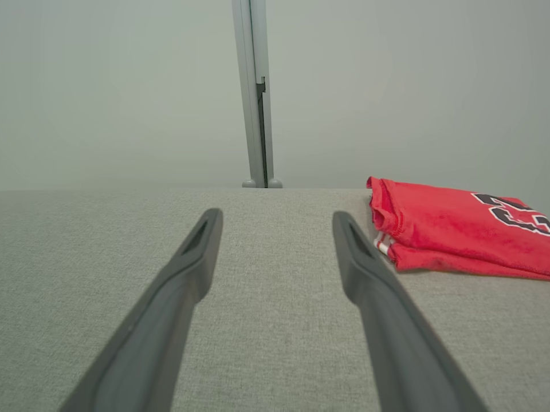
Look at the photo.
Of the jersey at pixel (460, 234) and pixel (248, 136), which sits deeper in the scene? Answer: pixel (248, 136)
